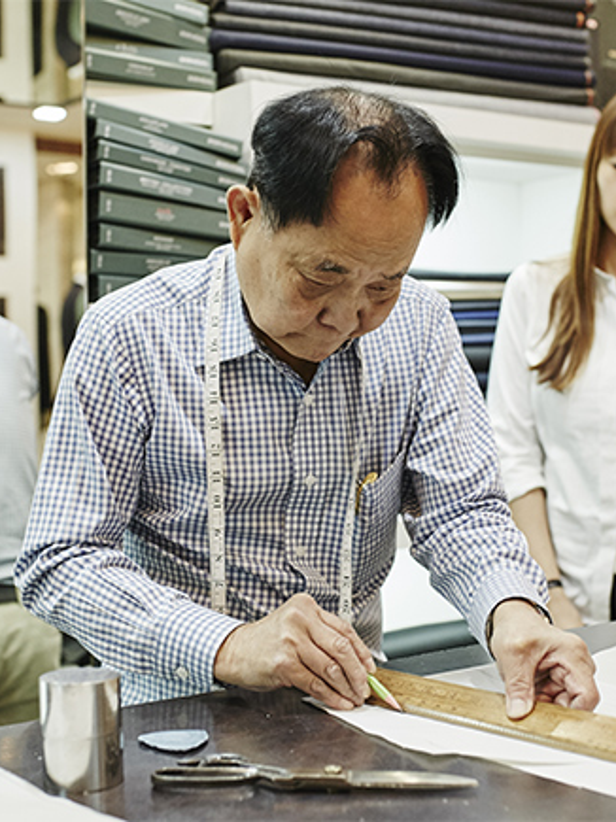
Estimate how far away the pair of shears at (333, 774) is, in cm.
101.1
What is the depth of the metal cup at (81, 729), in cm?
100.2
